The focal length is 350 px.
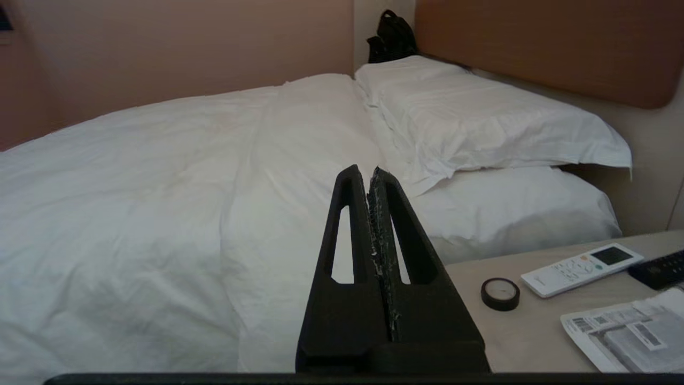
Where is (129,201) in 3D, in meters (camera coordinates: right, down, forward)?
(-0.475, 0.019, 0.769)

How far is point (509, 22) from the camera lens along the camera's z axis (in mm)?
1048

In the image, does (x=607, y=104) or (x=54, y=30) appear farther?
(x=54, y=30)

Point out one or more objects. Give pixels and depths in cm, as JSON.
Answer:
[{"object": "duvet", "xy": [160, 176], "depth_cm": 90.2}, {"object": "white remote", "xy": [581, 269], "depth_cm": 54.2}, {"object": "bedside table", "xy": [534, 331], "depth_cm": 47.7}, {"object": "small round clock", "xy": [500, 293], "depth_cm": 53.3}]

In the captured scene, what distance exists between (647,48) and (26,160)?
5.841ft

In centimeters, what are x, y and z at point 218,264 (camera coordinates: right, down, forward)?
(-22.7, 13.0, 63.1)

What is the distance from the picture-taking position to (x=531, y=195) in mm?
670

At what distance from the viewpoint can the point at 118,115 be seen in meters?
1.855

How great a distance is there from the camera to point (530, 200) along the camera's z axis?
0.665 m

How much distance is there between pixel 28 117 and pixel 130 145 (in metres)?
1.937

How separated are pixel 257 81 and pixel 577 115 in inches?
97.38

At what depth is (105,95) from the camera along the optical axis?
2.697 metres

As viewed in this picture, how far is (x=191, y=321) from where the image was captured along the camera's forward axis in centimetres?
64.4

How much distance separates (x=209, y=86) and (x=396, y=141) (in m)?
2.265

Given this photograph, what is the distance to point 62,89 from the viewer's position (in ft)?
8.664

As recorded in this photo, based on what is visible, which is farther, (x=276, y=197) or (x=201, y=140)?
(x=201, y=140)

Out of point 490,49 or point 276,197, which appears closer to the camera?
point 276,197

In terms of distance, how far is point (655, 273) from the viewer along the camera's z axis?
521 mm
